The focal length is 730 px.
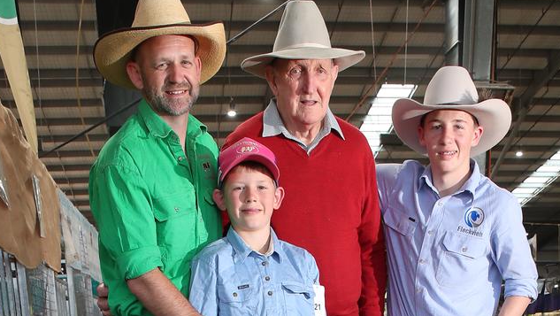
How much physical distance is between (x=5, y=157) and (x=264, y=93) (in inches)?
489

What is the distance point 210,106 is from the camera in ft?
50.9

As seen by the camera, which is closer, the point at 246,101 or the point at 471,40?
the point at 471,40

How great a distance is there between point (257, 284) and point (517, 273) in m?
0.98

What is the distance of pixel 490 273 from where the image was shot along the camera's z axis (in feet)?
8.92

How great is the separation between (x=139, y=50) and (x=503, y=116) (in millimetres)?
1524

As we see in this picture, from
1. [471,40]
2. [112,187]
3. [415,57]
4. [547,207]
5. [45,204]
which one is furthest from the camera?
[547,207]

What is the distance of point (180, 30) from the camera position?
225 cm

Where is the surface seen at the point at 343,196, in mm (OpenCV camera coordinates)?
(229, 137, 2638)

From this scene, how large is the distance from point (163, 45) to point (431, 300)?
51.7 inches

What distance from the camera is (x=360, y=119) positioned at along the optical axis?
673 inches

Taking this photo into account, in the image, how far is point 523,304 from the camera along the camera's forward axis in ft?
8.53

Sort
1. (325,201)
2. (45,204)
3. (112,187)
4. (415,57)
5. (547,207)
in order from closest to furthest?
1. (112,187)
2. (325,201)
3. (45,204)
4. (415,57)
5. (547,207)

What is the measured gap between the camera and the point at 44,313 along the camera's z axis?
354 centimetres

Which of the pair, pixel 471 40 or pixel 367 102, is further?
pixel 367 102

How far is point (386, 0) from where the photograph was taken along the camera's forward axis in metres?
11.9

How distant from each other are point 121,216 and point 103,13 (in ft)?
13.2

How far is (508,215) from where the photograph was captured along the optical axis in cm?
269

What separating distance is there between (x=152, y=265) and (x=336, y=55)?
1086mm

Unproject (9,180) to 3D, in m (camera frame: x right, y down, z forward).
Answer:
(-1.04, 0.08, 2.82)

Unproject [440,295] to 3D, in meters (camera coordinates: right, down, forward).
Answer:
(0.58, 0.49, 2.65)

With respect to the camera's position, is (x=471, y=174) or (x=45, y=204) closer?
(x=471, y=174)

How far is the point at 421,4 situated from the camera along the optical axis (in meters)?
11.9
